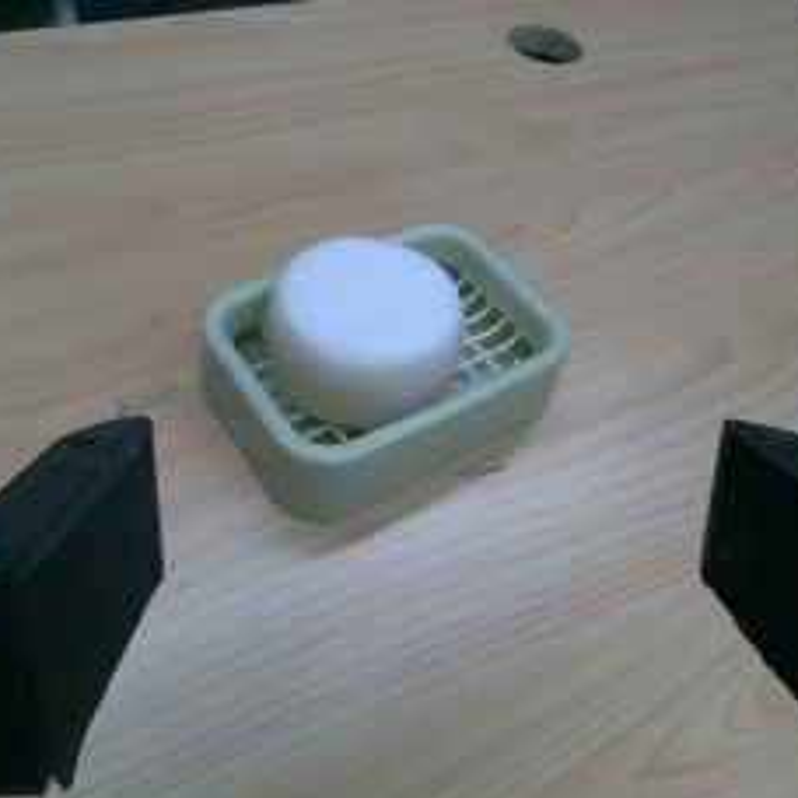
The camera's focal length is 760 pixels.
[INFO] 3D dist the round white soap bar at pixel (362,327) to the pale green soap dish at pixel (327,467): 4.5 centimeters
[INFO] the round white soap bar - width: 6.2 centimeters
